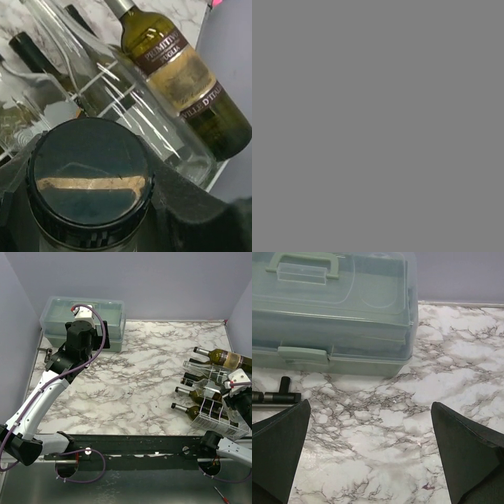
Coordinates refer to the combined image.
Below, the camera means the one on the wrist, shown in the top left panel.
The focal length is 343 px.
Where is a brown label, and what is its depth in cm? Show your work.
Location: (178, 73)
Opposite edges: (168, 63), (198, 100)
Span in pixels = sqrt((198 - 168)^2 + (100 - 63)^2) = 48 px
Actual span: about 5.8 cm
Depth = focal length * actual span / span in pixels = 343 * 5.8 / 48 = 41.4 cm
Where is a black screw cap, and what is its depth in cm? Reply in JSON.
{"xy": [90, 181], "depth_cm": 10.0}
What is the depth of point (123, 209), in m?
0.095
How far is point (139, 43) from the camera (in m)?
0.416
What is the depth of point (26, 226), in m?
0.093
